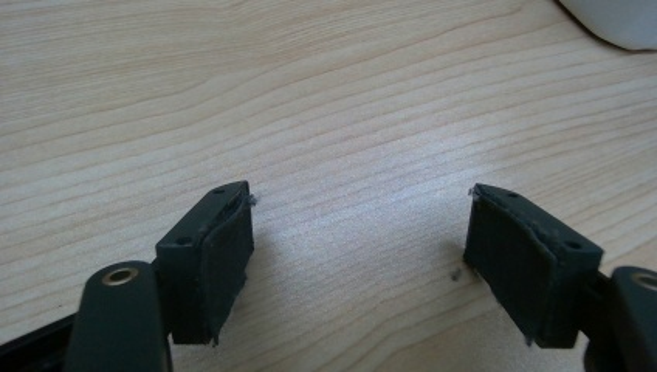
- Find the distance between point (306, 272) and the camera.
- Approx. 10.7 centimetres.
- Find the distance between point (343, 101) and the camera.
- Approx. 13.9 centimetres.
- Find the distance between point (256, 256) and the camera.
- Approx. 10.9 centimetres.
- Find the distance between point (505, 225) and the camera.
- Approx. 7.9 centimetres.
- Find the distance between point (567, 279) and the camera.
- Approx. 6.3 centimetres.
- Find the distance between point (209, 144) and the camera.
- Approx. 12.6 centimetres.
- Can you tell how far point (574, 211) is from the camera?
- Approx. 11.7 centimetres.
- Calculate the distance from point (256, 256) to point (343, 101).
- Approx. 7.1 centimetres.
